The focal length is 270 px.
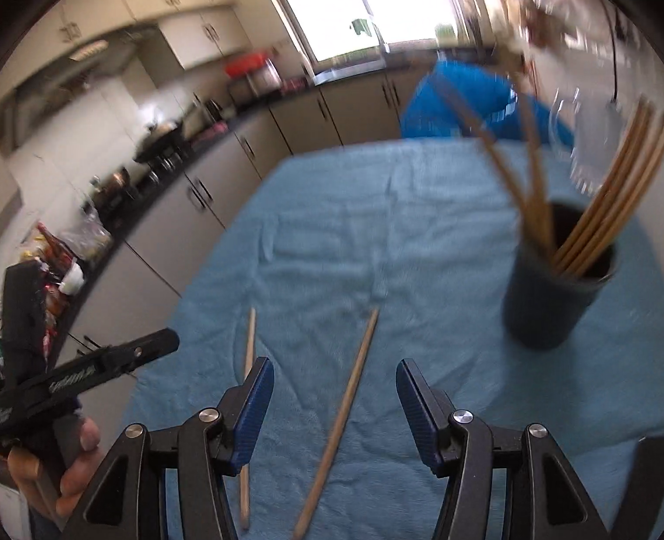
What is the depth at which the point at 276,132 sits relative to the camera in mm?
1495

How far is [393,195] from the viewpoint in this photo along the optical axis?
37.1cm

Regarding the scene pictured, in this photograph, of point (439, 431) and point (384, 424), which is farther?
point (384, 424)

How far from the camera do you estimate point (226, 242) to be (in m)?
0.444

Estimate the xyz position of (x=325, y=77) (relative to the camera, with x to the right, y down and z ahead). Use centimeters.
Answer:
(-4.4, -117.5, 132.0)

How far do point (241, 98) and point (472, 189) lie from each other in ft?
5.194

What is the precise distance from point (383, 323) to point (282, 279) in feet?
0.477

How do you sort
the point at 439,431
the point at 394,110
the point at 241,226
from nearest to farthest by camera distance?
1. the point at 439,431
2. the point at 241,226
3. the point at 394,110

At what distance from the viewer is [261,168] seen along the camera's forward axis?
1407 millimetres

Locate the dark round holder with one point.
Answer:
(553, 293)

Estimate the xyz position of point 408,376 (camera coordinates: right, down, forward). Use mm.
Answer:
(31, 42, 98)

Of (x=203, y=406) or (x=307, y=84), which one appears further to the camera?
(x=307, y=84)

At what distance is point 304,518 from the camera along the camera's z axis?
0.459 feet

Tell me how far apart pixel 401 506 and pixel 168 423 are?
27.1cm

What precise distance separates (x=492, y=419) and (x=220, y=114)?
196.7cm

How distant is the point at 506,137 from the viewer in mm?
414

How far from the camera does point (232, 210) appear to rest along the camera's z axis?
124.3 centimetres

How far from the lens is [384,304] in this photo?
259 millimetres
